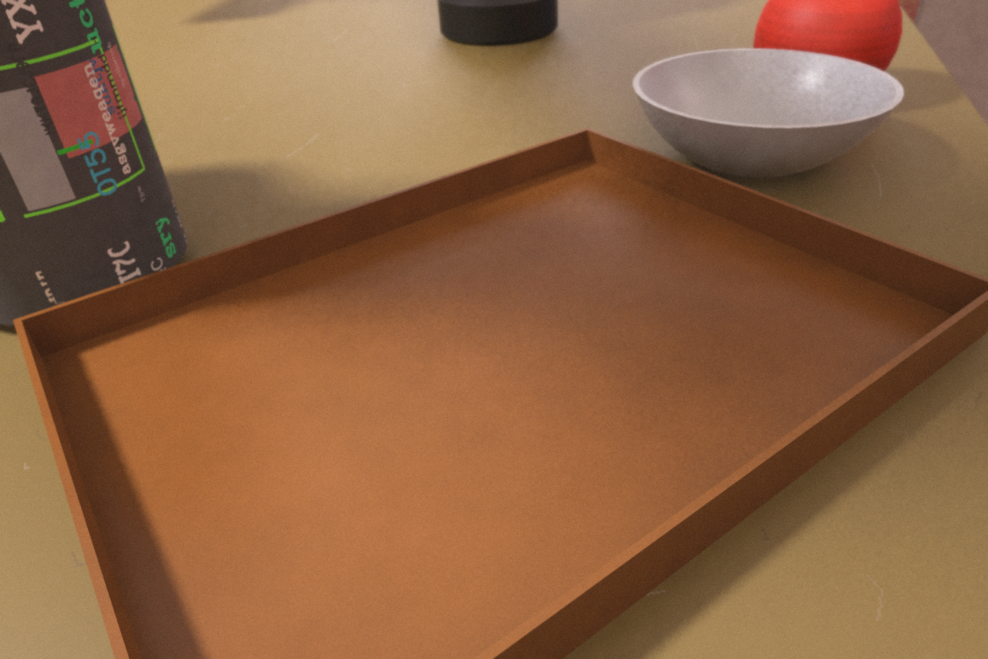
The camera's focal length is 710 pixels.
Input: If you stretched a string from the bowl at (764, 101) straight to pixel (269, 288), how long would it be?
Output: about 28.8 centimeters
Input: What's the range from the camera to pixel (929, 304)?
Output: about 25.1 centimeters
Input: Pixel (226, 657) vs the bowl at (764, 101), which is nearer the lens?
Output: pixel (226, 657)
Input: how far away is pixel (269, 288) from the camera in this shot
Output: about 28.4 centimeters
Input: Who's closer to the camera, pixel (825, 204) or pixel (614, 400)?
Output: pixel (614, 400)
Input: Straight-line distance, pixel (614, 400) to pixel (929, 304)?
Output: about 12.5 centimeters
Input: How far is pixel (48, 124) from where the picture was taken?
Output: about 23.7 centimeters
Input: Depth to pixel (618, 14), please.
Output: about 64.7 centimeters
